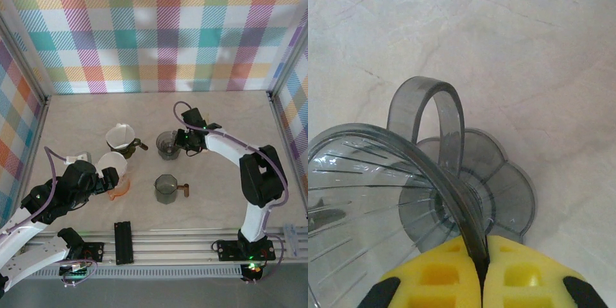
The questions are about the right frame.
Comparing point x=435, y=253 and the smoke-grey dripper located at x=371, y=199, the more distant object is the smoke-grey dripper located at x=371, y=199.
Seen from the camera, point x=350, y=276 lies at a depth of fourteen centimetres.
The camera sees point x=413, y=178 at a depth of fifteen centimetres.
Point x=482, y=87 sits seventeen centimetres from the camera.
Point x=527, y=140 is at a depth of fifteen centimetres.
